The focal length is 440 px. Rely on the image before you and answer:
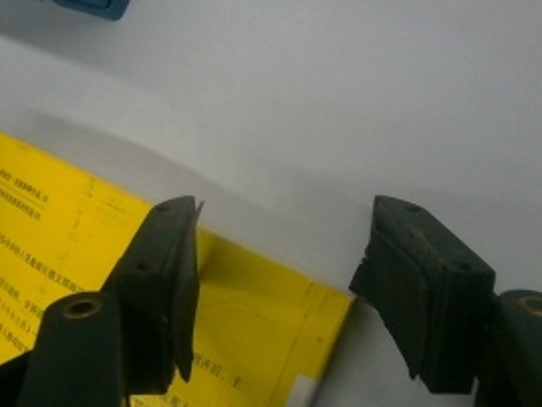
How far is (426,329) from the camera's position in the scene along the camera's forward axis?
0.071 meters

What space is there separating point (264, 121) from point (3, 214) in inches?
4.27

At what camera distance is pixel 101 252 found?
0.433 ft

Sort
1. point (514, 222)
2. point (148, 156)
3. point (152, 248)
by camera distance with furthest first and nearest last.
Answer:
point (148, 156)
point (514, 222)
point (152, 248)

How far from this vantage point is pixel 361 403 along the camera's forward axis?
4.26 inches

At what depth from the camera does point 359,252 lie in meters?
0.115

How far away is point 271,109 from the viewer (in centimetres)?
13.2

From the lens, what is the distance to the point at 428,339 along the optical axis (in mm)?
72

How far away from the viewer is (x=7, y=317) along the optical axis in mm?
150

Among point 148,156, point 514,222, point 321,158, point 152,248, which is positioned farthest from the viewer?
point 148,156

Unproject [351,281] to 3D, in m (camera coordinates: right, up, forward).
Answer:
(0.021, -0.020, 0.114)

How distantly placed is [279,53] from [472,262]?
0.295 ft

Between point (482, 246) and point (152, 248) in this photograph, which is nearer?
point (152, 248)

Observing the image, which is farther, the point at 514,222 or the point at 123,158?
the point at 123,158

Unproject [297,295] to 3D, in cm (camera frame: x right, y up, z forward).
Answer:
(0.7, -2.4, 11.7)

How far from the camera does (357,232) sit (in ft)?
0.381

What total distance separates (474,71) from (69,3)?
15.2cm

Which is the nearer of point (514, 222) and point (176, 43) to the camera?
point (514, 222)

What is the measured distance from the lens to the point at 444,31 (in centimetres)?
11.7

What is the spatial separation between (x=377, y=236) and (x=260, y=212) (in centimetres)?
4.5

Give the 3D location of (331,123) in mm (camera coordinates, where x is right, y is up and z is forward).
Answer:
(17, 22, 124)

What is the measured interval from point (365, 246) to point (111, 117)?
0.334ft

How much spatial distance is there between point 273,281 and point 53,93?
0.395 ft
